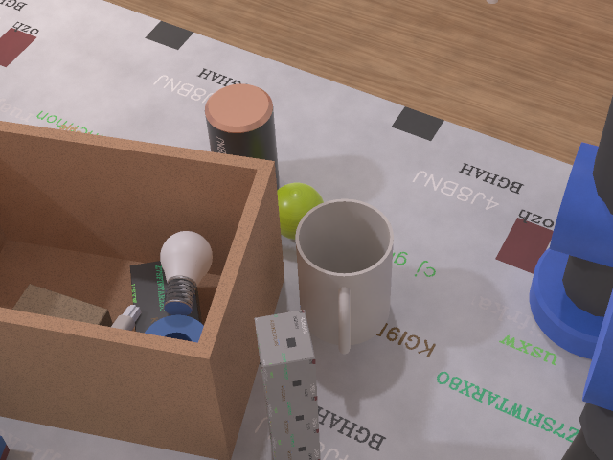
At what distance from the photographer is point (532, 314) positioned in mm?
975

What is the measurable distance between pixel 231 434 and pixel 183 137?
384 millimetres

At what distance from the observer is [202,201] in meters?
0.93

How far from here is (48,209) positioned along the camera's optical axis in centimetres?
99.0

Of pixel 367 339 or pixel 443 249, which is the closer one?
pixel 367 339

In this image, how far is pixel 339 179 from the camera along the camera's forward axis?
42.85 inches

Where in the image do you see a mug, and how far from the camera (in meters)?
(345,250), 0.983 meters

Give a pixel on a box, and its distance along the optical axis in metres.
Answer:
(289, 385), 0.752 metres

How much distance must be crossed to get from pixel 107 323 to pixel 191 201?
13.8 centimetres

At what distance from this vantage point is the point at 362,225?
0.95 meters

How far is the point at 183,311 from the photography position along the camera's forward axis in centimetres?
88.5

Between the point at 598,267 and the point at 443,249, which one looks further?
the point at 443,249

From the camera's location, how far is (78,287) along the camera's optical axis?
1.01 m

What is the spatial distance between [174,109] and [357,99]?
0.678ft

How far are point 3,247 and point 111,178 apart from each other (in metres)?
0.18

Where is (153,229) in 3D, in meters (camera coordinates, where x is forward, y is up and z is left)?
(0.976, 0.000, 0.145)

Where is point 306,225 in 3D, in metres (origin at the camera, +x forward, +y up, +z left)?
(0.925, 0.004, 0.000)

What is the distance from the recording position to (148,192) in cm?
93.2
